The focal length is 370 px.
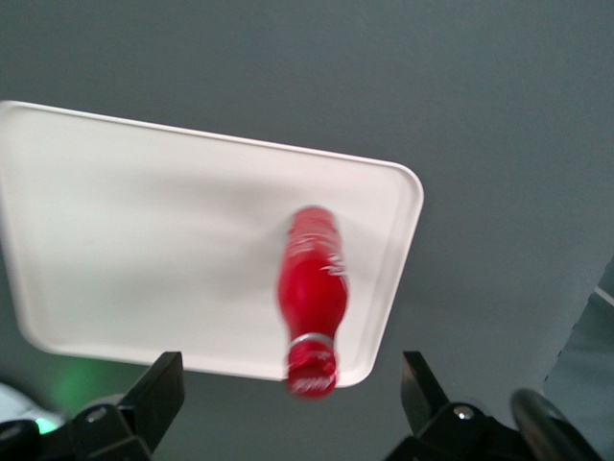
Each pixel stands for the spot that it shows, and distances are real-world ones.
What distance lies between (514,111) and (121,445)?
33.7 cm

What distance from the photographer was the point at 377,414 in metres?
0.433

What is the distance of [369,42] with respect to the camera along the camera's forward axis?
0.909ft

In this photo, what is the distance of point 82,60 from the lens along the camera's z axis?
0.273m

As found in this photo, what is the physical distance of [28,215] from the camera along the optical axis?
317 mm

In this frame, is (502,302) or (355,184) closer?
(355,184)

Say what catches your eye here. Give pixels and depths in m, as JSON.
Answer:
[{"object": "tray", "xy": [145, 241], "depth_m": 0.332}, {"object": "bottle", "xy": [312, 279], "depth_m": 0.220}]

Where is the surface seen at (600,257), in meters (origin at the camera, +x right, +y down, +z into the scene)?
(0.286, 0.027, 0.362)

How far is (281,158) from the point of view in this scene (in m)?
0.308

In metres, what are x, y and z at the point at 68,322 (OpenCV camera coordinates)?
(-0.240, 0.090, 0.362)

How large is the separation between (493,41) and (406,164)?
11.2 centimetres

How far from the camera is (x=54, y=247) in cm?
33.0

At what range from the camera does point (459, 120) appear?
0.303m

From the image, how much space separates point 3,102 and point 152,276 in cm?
17.8

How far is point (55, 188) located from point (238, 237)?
0.158 m

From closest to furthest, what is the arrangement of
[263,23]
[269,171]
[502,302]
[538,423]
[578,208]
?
[538,423] → [263,23] → [269,171] → [578,208] → [502,302]

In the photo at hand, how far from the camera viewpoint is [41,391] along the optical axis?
395mm

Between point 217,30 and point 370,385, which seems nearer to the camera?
point 217,30
